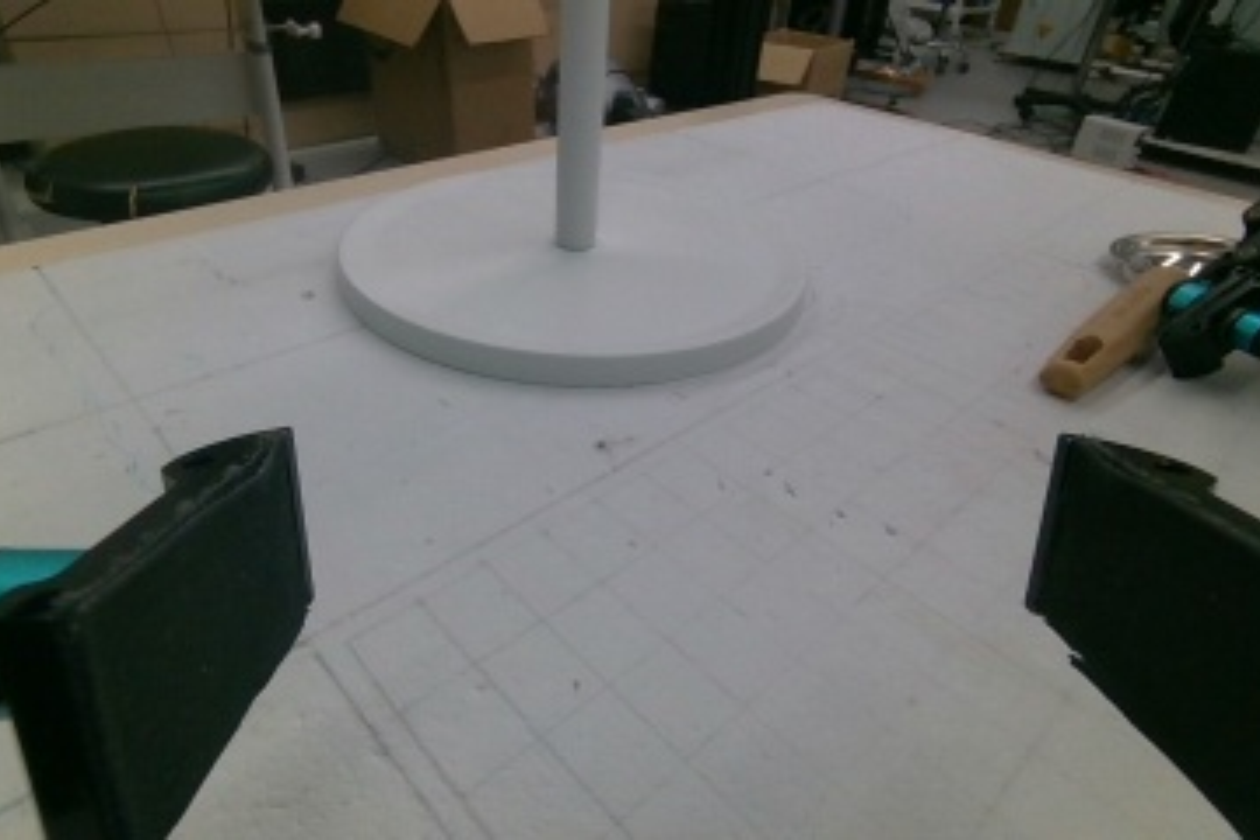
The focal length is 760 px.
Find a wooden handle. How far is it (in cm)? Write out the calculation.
Pixel: (1107, 341)
Edge pixels: (1100, 313), (1136, 356)
Apparent size = sqrt((1136 - 1100)^2 + (356 - 313)^2) = 56 px
True size: about 2.3 cm
Depth = focal length * true size / apparent size = 760 * 2.3 / 56 = 31.2 cm
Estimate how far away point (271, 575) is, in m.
0.083
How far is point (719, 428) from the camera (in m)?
0.258
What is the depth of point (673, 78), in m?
2.578
